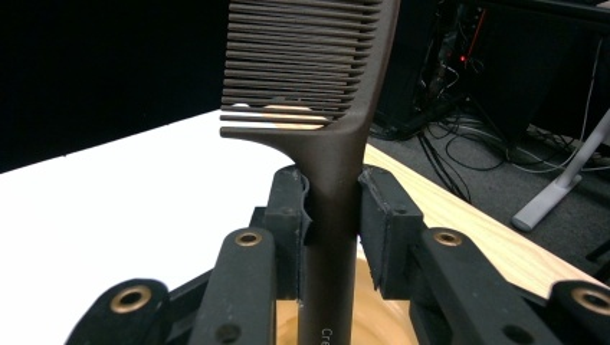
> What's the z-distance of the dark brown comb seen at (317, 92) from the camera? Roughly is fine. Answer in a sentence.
Relative to the camera, the dark brown comb seen at (317, 92) sits at a depth of 9 cm.
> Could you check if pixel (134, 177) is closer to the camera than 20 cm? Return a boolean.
false
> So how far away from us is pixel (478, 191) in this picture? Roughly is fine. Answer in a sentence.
In this image, the depth of pixel (478, 191) is roughly 131 cm.
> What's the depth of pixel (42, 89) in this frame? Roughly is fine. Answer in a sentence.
The distance from the camera to pixel (42, 89) is 46 cm.
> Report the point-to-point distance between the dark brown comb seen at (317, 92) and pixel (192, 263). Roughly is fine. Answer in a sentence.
The distance of the dark brown comb seen at (317, 92) from pixel (192, 263) is about 22 cm.
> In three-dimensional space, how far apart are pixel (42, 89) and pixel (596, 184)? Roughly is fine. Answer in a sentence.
The distance separating pixel (42, 89) and pixel (596, 184) is roughly 190 cm.
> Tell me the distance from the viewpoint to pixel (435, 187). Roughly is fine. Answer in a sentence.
From the lens, pixel (435, 187) is about 38 cm away.
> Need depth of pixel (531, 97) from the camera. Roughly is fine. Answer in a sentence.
The depth of pixel (531, 97) is 127 cm.
